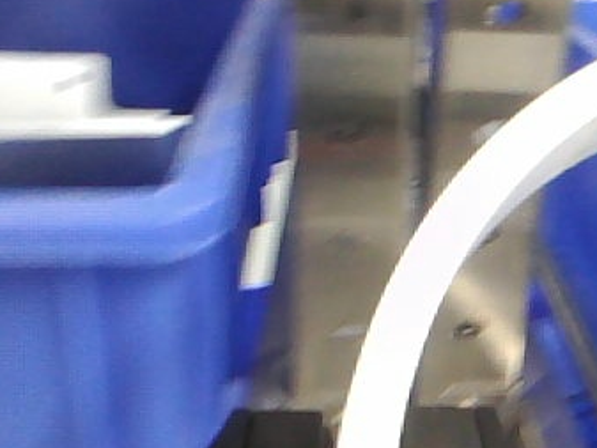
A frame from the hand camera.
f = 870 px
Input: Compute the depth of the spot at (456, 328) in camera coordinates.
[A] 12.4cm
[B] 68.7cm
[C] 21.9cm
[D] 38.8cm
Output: [D]
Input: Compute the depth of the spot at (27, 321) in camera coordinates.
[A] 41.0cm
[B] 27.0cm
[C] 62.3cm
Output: [B]
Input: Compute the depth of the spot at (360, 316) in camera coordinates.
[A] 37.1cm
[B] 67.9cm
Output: [A]
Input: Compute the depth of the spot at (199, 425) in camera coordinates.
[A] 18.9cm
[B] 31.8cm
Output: [B]
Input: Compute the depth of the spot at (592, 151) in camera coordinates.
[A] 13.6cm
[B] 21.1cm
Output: [A]
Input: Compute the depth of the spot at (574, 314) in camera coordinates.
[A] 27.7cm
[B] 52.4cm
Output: [B]
